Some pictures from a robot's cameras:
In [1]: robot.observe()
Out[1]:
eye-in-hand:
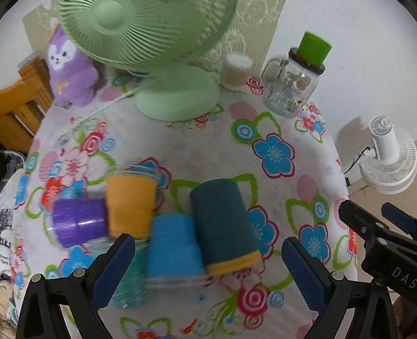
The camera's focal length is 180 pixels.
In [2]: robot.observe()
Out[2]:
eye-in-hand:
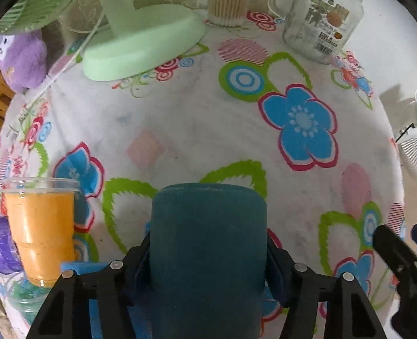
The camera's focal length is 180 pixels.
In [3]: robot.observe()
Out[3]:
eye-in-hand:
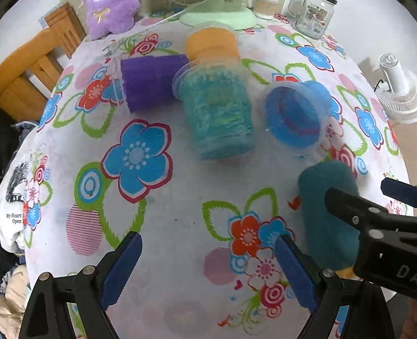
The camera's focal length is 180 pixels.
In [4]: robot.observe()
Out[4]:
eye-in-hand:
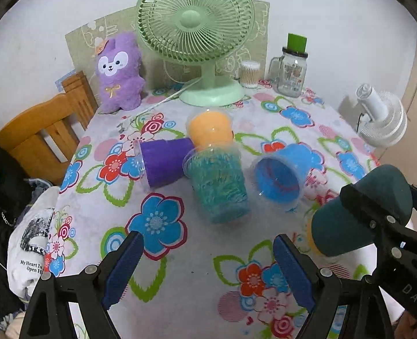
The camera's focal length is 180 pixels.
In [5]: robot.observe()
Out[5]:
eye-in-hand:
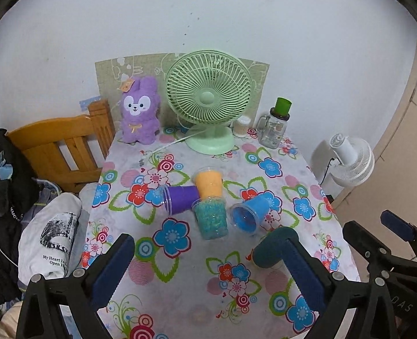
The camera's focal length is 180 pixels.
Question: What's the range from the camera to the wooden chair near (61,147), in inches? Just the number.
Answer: 23.2

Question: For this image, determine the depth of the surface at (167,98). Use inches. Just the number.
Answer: 17.0

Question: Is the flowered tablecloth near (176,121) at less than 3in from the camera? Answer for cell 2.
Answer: Nope

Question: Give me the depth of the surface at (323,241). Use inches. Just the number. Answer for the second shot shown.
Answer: 4.6

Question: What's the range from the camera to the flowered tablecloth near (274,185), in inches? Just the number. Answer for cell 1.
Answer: 10.8

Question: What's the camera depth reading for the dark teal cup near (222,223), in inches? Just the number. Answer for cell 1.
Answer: 7.5

